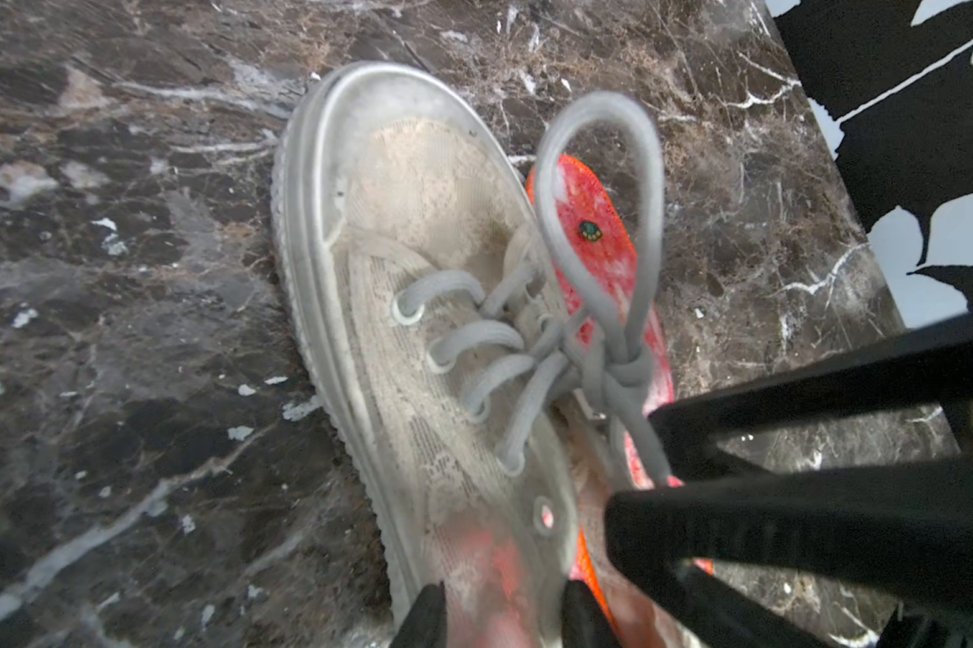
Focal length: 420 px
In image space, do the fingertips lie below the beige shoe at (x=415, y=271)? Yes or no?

Yes

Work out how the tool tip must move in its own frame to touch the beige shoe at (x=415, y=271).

Left 2.6 centimeters; up 5.1 centimeters; forward 7.1 centimeters

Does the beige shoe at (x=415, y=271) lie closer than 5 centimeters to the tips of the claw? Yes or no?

No

